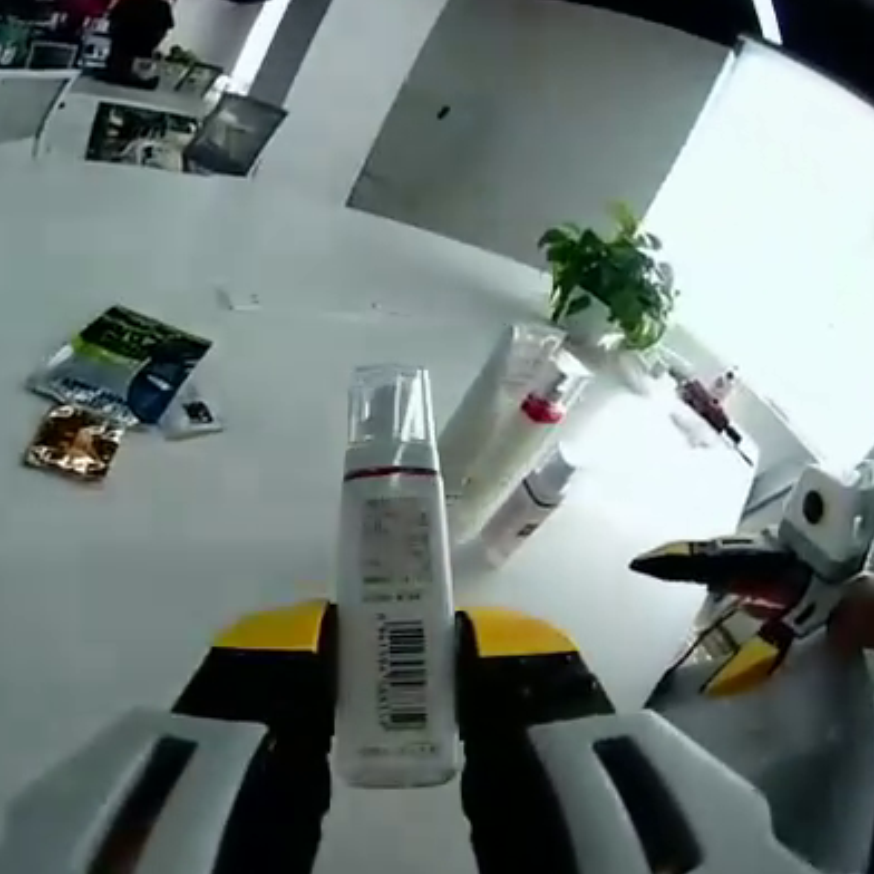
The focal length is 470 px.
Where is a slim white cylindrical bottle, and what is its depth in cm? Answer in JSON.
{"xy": [391, 598], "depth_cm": 10.3}
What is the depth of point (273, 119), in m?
1.85
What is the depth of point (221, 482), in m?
0.33
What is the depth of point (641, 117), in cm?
209.4
